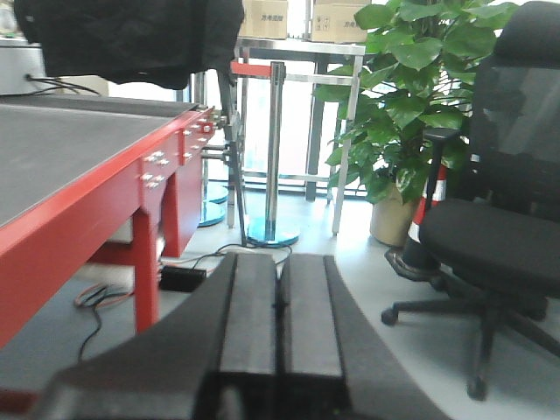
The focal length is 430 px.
How far from the camera would you say the point at (70, 311) is? A rough figure will do.
=> 5 feet, roughly.
What depth does the camera see the table at (106, 197) at? A rough figure will do.
=> 2 feet.
How much farther away does the point at (283, 76) sit than the point at (248, 318)? A rough figure will do.
=> 6 feet, approximately.
Where along the depth axis is the point at (122, 108), counting from the camera? A rough figure will do.
=> Roughly 4 feet.
Calculate the distance from the point at (514, 233) to the table at (106, 197). A rough figure will do.
=> Best guess: 4 feet.
Straight-line distance, the point at (122, 108) to the point at (248, 318)? A rough figure will do.
=> About 4 feet apart.
What's the z-distance of the point at (298, 231) from the camera? A rough figure will do.
=> The point at (298, 231) sits about 7 feet away.
Farther one, the point at (514, 233) or the point at (150, 236)?
=> The point at (514, 233).
